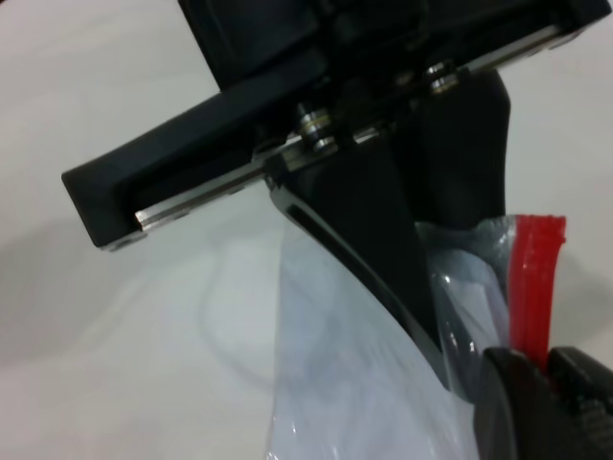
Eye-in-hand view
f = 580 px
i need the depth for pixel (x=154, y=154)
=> Maybe 5.4 in.
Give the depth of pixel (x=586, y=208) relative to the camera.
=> Estimated at 12.8 in.
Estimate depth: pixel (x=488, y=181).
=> I'd say 6.4 in.
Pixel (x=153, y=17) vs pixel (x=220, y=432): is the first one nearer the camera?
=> no
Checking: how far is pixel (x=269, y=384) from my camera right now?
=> Around 13.1 in.
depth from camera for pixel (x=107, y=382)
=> It's about 14.4 in away.
